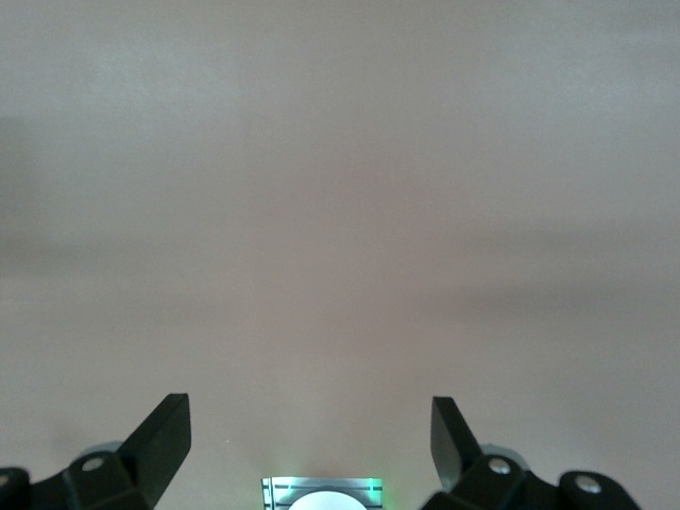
| viewer distance to the spot at (628, 414) (cm) | 60.8 |
| depth reading for the spot at (635, 257) (cm) | 54.2 |
| d(the spot at (635, 257), the spot at (534, 305)) (cm) | 14.3 |
| the spot at (349, 334) → the spot at (618, 256) length (cm) | 37.8 |
| the spot at (393, 277) ↔ the spot at (628, 414) distance (cm) | 41.6 |
| depth of the spot at (534, 305) (cm) | 56.5 |
| the spot at (618, 256) distance to camera (cm) | 54.3 |
